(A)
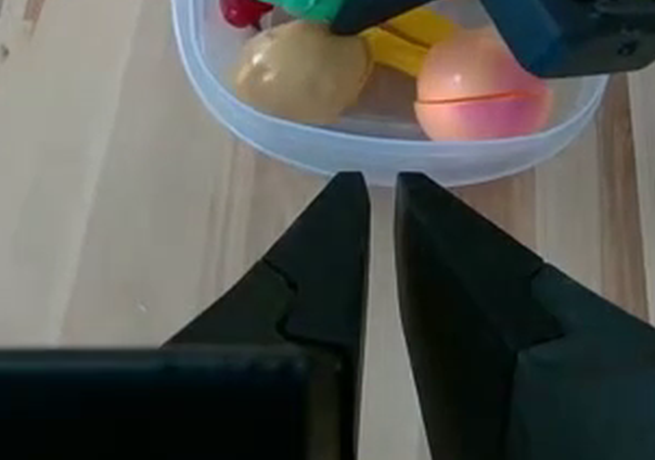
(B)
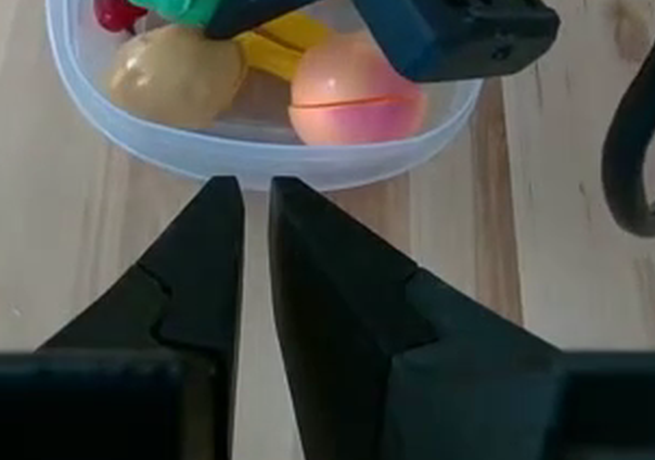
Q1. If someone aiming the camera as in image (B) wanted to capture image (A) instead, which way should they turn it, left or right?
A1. left

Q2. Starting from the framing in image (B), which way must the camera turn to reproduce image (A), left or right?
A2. left

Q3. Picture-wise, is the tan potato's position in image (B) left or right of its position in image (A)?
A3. left

